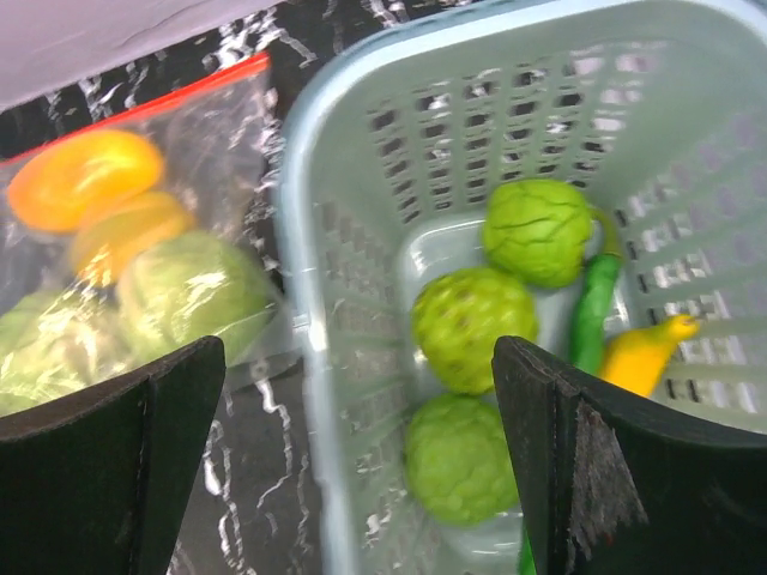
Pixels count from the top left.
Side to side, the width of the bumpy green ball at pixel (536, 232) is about 5.9 centimetres.
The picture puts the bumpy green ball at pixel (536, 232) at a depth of 26.8 centimetres.
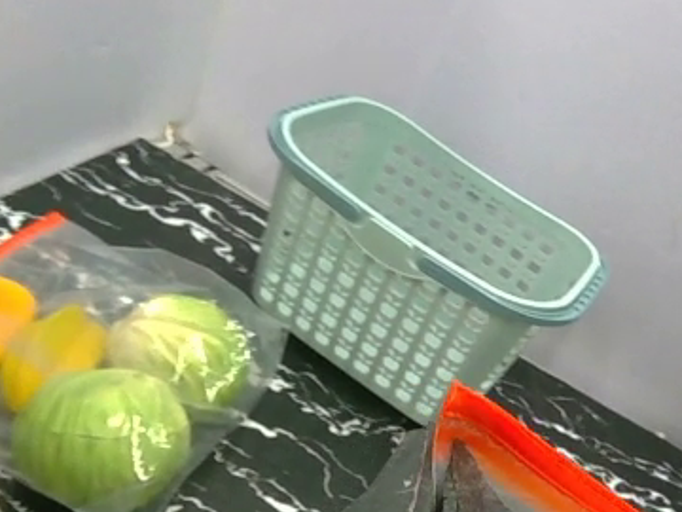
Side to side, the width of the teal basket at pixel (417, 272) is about 23.8 centimetres.
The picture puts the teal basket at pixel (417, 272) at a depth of 56.3 centimetres.
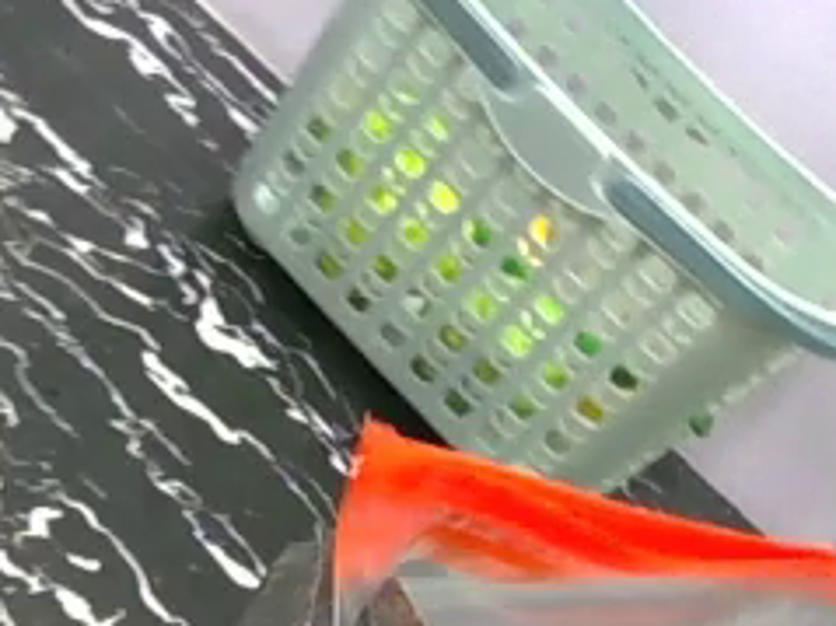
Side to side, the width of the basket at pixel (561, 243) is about 23.5 centimetres.
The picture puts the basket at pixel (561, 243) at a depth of 56.5 centimetres.
